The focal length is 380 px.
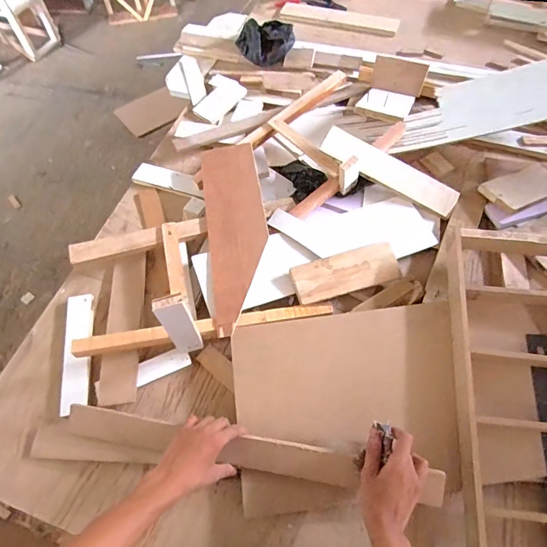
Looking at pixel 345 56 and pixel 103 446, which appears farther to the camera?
pixel 345 56

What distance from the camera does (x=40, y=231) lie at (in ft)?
6.211

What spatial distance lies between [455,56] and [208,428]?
1305 mm

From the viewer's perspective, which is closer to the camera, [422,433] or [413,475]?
[413,475]

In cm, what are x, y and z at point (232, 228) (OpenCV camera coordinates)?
(-9.0, -9.8, 83.2)

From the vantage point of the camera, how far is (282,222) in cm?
85.9

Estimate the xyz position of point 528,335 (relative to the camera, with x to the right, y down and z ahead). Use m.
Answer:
(0.454, 0.111, 0.684)

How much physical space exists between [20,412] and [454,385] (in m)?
0.785

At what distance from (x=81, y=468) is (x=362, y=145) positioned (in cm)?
84.9

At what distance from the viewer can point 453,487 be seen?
2.005 ft

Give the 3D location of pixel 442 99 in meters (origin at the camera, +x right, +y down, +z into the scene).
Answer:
(0.435, -0.448, 0.987)

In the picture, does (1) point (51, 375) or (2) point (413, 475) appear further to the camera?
(1) point (51, 375)

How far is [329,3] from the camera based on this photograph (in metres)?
1.379

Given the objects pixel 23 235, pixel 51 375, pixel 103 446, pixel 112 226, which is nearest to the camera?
pixel 103 446

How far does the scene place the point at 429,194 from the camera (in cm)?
87.8

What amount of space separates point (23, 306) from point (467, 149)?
1797 mm

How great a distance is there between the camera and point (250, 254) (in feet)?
2.609

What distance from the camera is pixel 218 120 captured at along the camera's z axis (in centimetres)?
110.7

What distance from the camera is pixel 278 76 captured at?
3.773 ft

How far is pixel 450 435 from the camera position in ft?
2.102

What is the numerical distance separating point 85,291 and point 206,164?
405 millimetres

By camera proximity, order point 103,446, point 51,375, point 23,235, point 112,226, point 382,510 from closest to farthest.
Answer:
point 382,510 → point 103,446 → point 51,375 → point 112,226 → point 23,235

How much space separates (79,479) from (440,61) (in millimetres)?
1436
